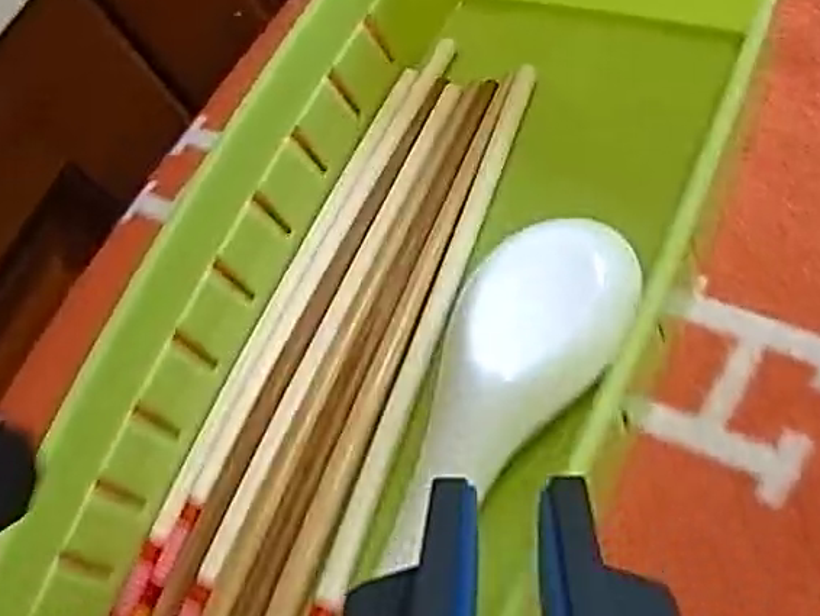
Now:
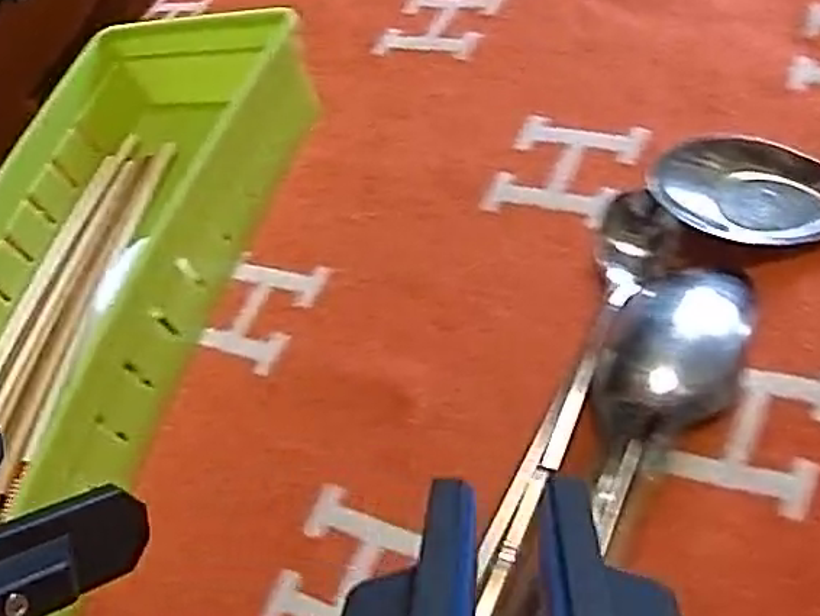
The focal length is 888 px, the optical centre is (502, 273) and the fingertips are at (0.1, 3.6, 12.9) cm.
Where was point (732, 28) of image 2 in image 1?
out of view
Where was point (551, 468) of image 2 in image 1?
out of view
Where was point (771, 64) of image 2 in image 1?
out of view
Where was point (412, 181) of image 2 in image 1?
out of view
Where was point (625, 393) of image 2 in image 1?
out of view
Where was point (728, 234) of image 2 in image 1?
out of view
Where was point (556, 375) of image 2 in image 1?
out of view
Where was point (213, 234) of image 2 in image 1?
[683, 243]
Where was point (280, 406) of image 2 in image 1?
[813, 561]
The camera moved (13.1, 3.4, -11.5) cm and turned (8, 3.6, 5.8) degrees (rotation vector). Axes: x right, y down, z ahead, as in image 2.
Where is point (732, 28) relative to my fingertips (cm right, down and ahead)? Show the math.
Match in image 1: out of view, so can't triangulate
Depth ≈ 31.8 cm
Right of the camera ≈ 8.7 cm
Down from the camera ≈ -9.2 cm
Offset = (right, down, depth) - fingertips = (8.7, -9.2, 31.8) - (0.1, 3.6, 12.9) = (8.6, -12.8, 18.9) cm
Between the fingers? no
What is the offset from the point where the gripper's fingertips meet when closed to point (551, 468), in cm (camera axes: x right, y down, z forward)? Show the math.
Match in image 1: out of view, so can't triangulate
Depth ≈ 23.6 cm
Right of the camera = (x - centre x) × depth / focal length = (551 - 502) × 23.6 / 888 = 1.3 cm
Down from the camera = (y - centre y) × depth / focal length = (468 - 273) × 23.6 / 888 = 5.2 cm
Offset = (right, down, depth) - fingertips = (1.3, 5.2, 23.6) - (0.1, 3.6, 12.9) = (1.2, 1.6, 10.7) cm
Between the fingers? no
